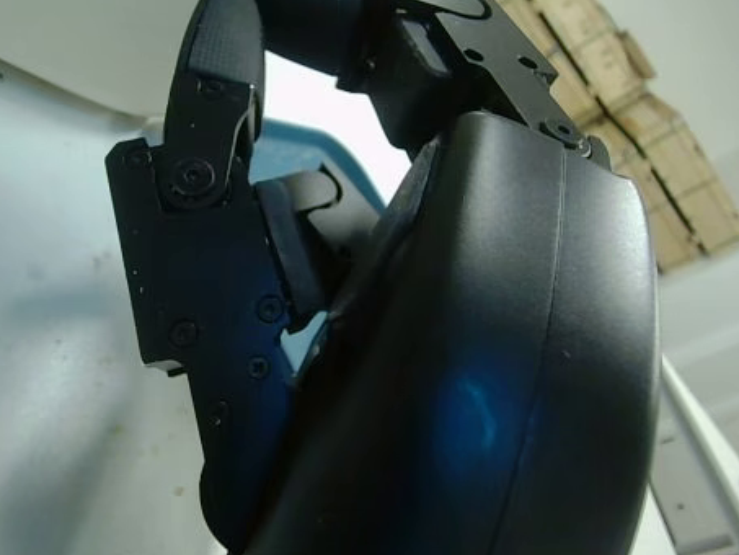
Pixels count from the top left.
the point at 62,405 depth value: 0.111 m
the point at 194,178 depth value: 0.075 m
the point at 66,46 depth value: 0.133 m
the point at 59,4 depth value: 0.123 m
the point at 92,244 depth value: 0.135 m
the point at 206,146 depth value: 0.076 m
